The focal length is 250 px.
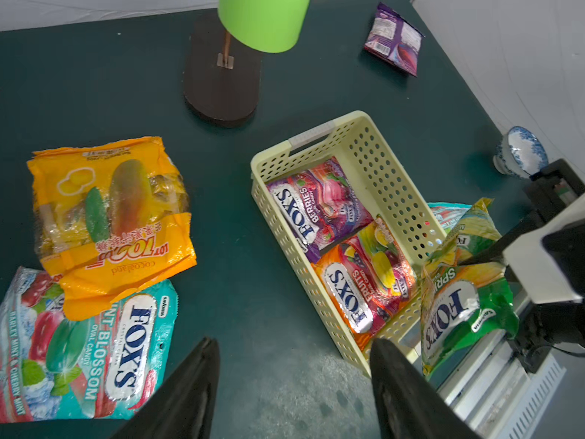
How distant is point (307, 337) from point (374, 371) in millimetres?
269

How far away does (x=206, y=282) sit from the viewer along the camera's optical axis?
326 millimetres

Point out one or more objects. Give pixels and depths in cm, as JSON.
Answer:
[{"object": "orange-yellow bag", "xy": [109, 212], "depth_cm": 27.3}]

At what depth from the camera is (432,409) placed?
62 millimetres

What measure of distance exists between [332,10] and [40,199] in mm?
611

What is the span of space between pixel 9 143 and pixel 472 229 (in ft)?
1.769

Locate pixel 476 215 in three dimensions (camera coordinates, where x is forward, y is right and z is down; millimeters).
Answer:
(256, 191, -4)

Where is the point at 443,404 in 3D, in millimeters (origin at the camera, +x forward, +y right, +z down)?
(64, 38, 44)

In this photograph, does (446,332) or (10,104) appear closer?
(446,332)

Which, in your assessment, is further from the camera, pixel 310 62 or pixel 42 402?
pixel 310 62

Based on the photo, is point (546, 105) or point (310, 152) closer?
point (310, 152)

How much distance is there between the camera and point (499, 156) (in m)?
0.527

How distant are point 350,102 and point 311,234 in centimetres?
28.8

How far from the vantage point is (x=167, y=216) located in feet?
0.938

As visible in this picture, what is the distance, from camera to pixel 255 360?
319mm

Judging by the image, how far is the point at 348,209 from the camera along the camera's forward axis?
365 millimetres

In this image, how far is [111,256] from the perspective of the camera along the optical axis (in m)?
0.273

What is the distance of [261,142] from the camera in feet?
1.316
